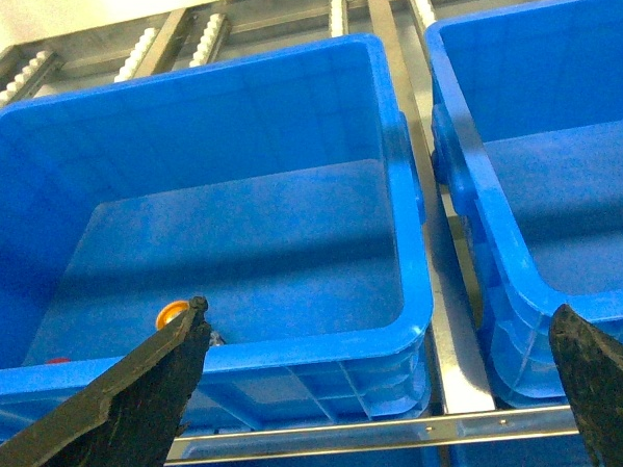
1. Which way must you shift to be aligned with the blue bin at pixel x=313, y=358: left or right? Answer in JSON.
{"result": "left"}
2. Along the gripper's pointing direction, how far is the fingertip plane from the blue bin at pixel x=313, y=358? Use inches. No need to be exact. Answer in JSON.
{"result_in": 3}
